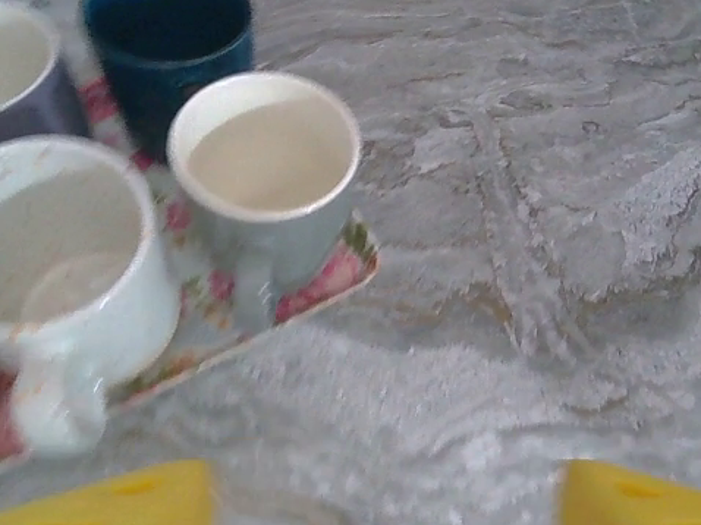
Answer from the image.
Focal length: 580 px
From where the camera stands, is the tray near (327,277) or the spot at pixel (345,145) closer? the spot at pixel (345,145)
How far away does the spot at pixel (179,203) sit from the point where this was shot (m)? around 0.352 m
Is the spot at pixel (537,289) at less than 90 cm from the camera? yes
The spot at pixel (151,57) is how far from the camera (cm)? around 35.7 cm
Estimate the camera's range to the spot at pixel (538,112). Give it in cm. around 42.4 cm
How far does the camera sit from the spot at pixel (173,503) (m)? around 0.078 m
